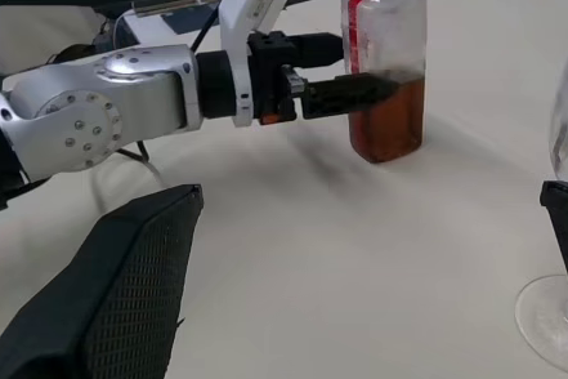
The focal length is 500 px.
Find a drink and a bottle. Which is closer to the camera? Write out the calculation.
Drink: pixel (387, 132), depth ≈ 37.8 cm
Bottle: pixel (384, 13), depth ≈ 32.6 cm
Depths: 32.6 < 37.8
Answer: bottle
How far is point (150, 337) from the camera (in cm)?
7.2
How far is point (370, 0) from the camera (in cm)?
32.4
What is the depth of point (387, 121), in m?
0.373
